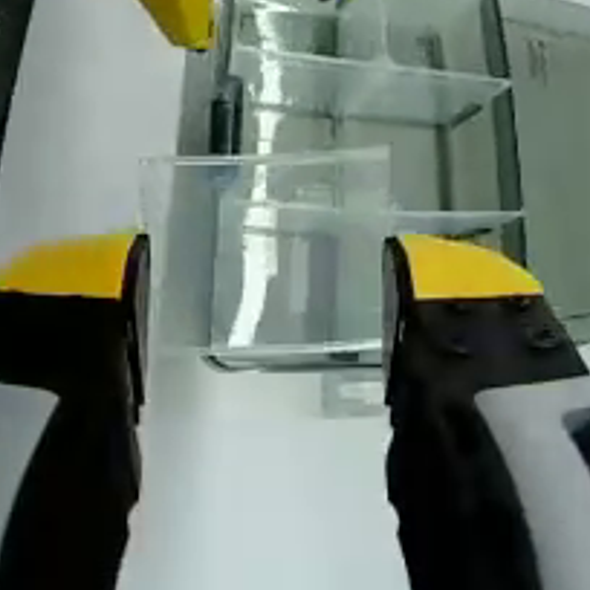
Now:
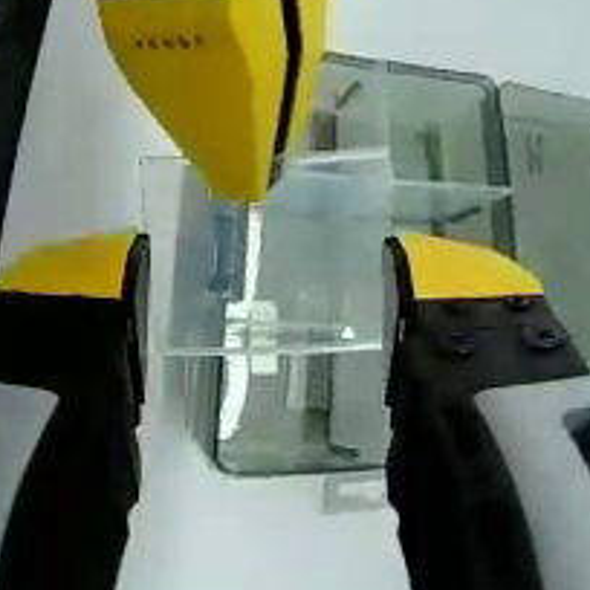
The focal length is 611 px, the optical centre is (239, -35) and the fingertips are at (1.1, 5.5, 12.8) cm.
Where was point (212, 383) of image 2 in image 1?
[208, 272]
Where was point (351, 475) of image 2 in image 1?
[351, 374]
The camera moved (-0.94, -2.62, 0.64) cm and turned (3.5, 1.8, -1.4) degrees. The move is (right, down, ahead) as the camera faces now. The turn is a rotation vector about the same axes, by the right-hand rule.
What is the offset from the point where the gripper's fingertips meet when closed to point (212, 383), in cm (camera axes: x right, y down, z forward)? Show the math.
In image 1: (208, 272)
Lens distortion: too large to triangulate
Estimated depth: about 16.1 cm
Right of the camera: about -0.9 cm
Down from the camera: about 13.3 cm
Offset = (right, down, depth) - fingertips = (-0.9, 13.3, 16.1) - (1.1, 5.5, 12.8) = (-2.0, 7.8, 3.3) cm
Is that point where the fingertips would close? no
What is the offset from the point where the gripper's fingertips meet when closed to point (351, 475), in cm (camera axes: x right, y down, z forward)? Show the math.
In image 1: (351, 374)
Lens distortion: too large to triangulate
Estimated depth: about 14.3 cm
Right of the camera: about 3.6 cm
Down from the camera: about 16.5 cm
Offset = (right, down, depth) - fingertips = (3.6, 16.5, 14.3) - (1.1, 5.5, 12.8) = (2.5, 11.0, 1.5) cm
Is that point where the fingertips would close? no
